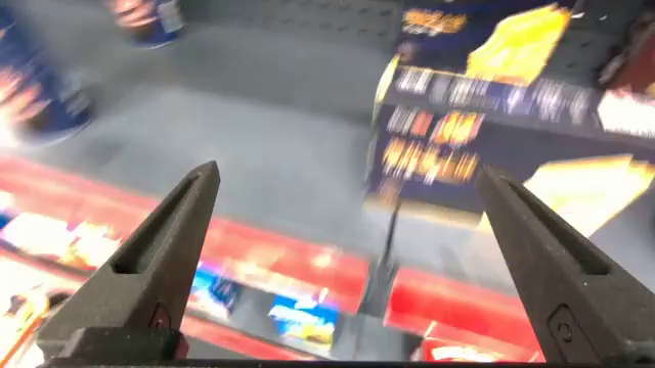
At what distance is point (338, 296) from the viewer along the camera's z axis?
0.260m

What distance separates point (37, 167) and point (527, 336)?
0.429m

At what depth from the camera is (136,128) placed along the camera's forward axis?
0.339 meters

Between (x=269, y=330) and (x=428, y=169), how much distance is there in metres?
0.511

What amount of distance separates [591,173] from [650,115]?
0.136 feet

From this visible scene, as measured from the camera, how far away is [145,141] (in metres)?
0.328

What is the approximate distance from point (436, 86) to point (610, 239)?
19.4 cm

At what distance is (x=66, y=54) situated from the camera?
41.9 centimetres

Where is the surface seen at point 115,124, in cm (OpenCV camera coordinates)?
(-21.8, -6.2, 34.4)

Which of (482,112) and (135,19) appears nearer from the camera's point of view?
(482,112)

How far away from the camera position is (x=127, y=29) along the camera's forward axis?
0.419 meters

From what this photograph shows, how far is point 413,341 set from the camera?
0.612 metres

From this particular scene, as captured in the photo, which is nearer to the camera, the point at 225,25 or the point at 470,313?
the point at 470,313

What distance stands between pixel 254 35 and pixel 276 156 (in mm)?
224

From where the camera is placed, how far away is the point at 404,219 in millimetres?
272

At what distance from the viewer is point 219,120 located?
0.347 m

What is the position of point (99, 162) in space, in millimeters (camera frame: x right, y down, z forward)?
(-211, -21, 311)

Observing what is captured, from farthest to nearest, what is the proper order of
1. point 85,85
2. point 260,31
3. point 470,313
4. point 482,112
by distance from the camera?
point 260,31 > point 85,85 > point 470,313 > point 482,112

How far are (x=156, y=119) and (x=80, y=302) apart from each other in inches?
12.70

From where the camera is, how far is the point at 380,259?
0.829ft

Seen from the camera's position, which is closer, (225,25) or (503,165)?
(503,165)

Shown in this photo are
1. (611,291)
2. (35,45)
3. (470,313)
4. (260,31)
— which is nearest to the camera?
(611,291)

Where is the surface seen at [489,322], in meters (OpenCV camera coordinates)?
(0.113, 0.096, 0.229)
